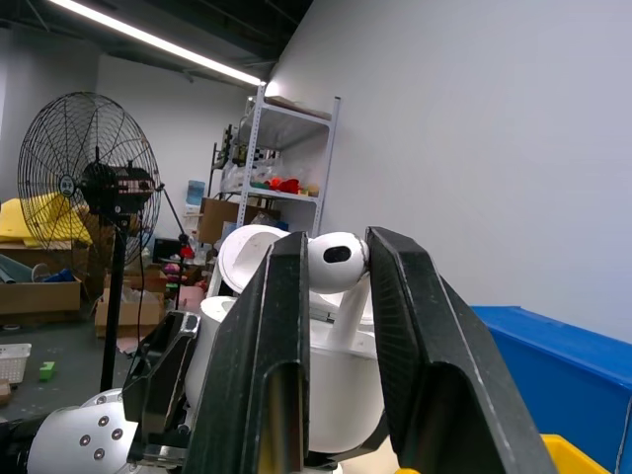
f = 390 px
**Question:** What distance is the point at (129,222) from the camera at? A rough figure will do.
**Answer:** 119 cm

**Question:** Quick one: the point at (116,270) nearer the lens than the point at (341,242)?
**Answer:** No

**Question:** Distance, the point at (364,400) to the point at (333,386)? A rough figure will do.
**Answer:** 1 cm

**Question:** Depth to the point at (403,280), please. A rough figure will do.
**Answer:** 7 cm

